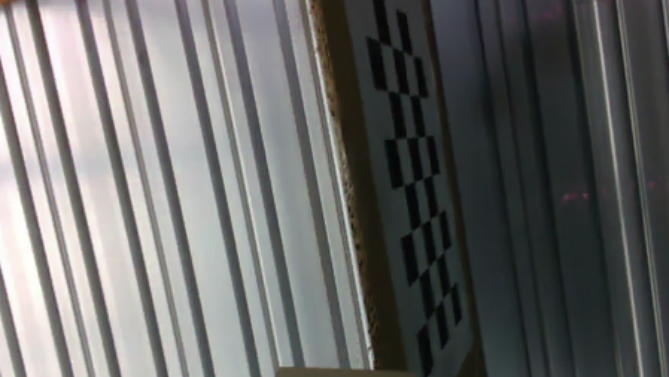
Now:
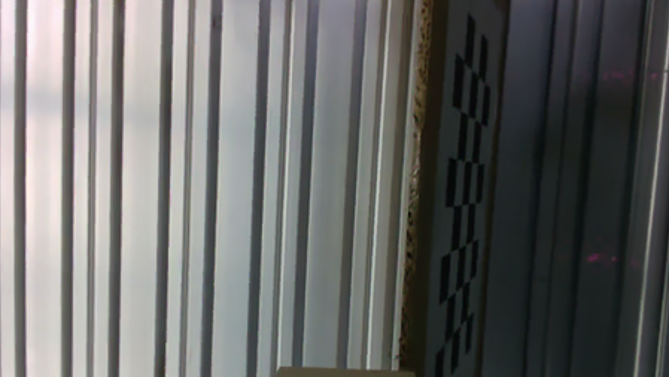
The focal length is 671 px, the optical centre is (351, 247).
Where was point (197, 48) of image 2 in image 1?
[130, 86]
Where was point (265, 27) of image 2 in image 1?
[192, 50]
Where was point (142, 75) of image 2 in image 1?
[83, 125]
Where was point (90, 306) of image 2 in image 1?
[87, 359]
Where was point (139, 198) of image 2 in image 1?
[109, 245]
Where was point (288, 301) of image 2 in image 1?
[277, 311]
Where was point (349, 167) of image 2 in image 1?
[306, 168]
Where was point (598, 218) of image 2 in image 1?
[561, 161]
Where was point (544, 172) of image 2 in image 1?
[498, 128]
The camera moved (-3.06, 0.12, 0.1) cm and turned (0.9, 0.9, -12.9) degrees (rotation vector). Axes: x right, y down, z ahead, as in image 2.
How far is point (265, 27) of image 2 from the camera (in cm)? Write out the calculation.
Match in image 1: (192, 50)
Lens distortion: small
With the camera's turn undone = (192, 50) rotated by (-0.9, -0.9, 12.9) degrees = (229, 29)
Shift in x = 229 − 265 = -36 px
Pixels from centre = 229 − 351 = -122 px
Depth = (focal length × move right − pixels from centre × move ahead) / shift = (671 × (-3.06) − (-122) × 0.1) / (-36) = (-2053.26 − (-12.2)) / (-36) = -2041.06 / (-36) = 56.7 cm
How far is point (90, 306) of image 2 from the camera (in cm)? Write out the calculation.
Match in image 1: (87, 359)
Lens distortion: small
With the camera's turn undone = (87, 359) rotated by (-0.9, -0.9, 12.9) degrees = (55, 307)
Shift in x = 55 − 90 = -35 px
Pixels from centre = 55 − 351 = -296 px
Depth = (focal length × move right − pixels from centre × move ahead) / shift = (671 × (-3.06) − (-296) × 0.1) / (-35) = (-2053.26 − (-29.6)) / (-35) = -2023.66 / (-35) = 57.8 cm
